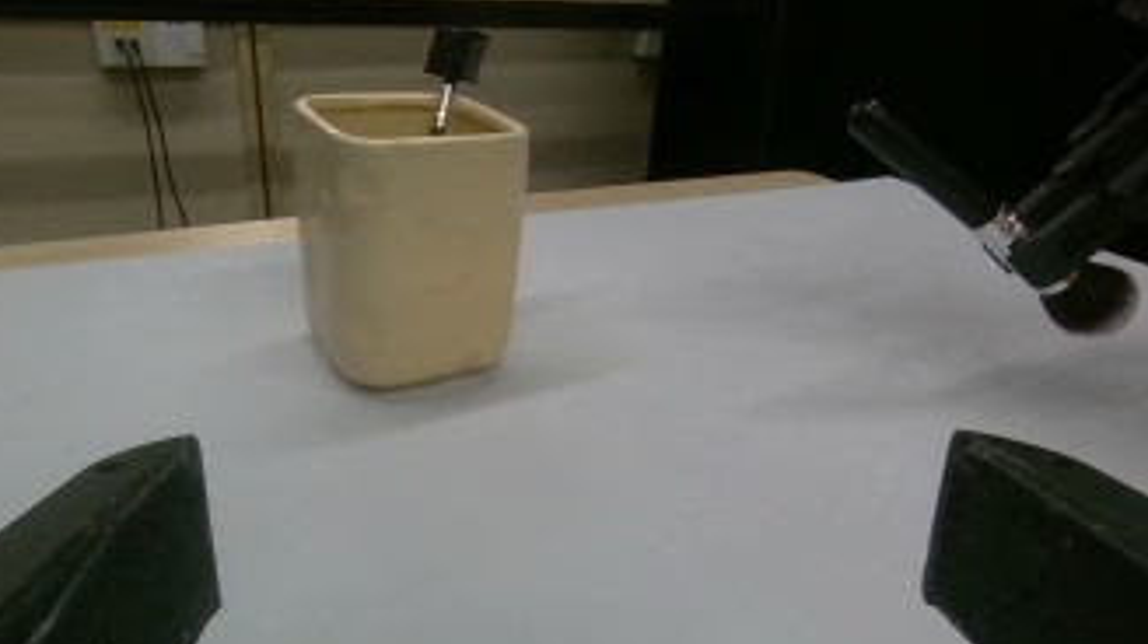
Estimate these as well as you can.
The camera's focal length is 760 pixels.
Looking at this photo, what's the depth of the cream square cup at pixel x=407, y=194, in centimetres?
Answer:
28.2 cm.
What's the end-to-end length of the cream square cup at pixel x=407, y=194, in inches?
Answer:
5.2 in.
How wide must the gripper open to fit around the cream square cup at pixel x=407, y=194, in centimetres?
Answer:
9.2 cm.
